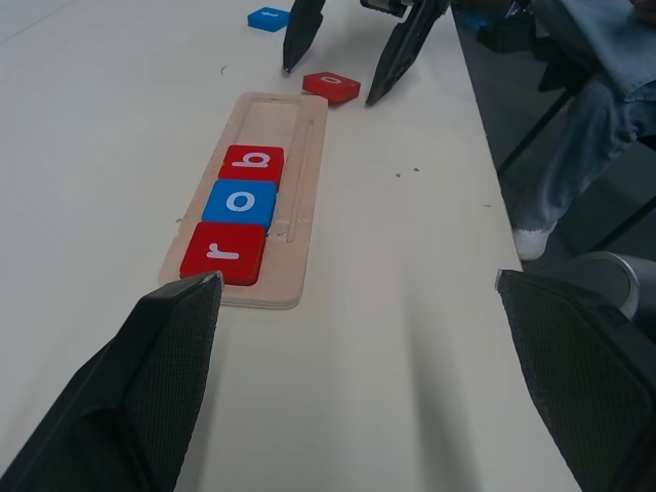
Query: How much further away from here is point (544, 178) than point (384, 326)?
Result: 81.5 cm
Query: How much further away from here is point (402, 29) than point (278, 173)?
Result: 4.2 cm
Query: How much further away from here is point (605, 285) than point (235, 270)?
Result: 16.4 cm
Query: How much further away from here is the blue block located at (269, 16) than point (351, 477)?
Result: 26.0 cm
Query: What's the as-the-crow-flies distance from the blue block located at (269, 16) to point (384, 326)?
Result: 35.4 cm
